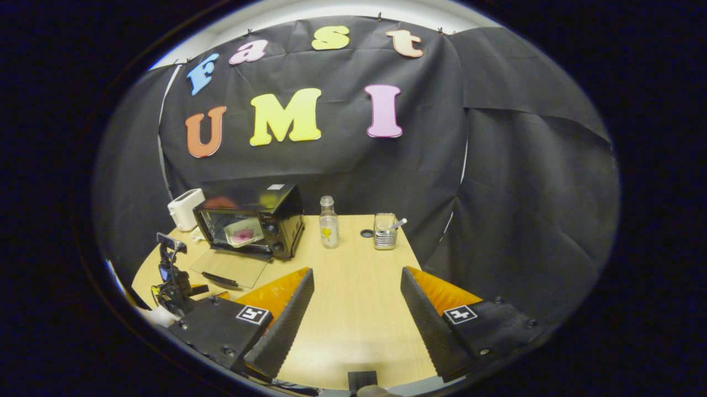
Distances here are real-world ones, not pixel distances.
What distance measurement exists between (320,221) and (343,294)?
10.51 inches

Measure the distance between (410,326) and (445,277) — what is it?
804 mm

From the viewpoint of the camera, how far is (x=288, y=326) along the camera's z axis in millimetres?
71

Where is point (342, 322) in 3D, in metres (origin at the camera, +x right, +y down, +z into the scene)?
(-0.027, 0.310, 0.317)

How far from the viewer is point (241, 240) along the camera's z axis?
0.49 meters

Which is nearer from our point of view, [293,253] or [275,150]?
[293,253]

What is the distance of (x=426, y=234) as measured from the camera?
0.98 meters

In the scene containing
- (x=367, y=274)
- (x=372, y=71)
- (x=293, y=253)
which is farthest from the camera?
(x=372, y=71)

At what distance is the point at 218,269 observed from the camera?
0.43m

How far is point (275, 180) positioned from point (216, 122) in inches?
20.64

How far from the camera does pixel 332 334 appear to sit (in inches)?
11.10

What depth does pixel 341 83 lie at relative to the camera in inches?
25.87

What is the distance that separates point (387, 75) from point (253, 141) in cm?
76.2

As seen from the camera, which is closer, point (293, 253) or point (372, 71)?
point (293, 253)

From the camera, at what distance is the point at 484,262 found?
630mm

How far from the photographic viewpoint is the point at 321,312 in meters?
0.34

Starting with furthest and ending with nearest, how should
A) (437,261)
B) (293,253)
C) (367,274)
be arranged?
(437,261), (293,253), (367,274)

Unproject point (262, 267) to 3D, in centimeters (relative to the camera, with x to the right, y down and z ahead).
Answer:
(-29.7, 23.8, 48.3)

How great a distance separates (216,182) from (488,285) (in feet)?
4.97

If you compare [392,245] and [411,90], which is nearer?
[392,245]

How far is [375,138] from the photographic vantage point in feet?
2.50

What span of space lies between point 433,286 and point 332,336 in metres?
0.33

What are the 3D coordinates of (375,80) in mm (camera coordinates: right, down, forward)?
(103, -666, 651)
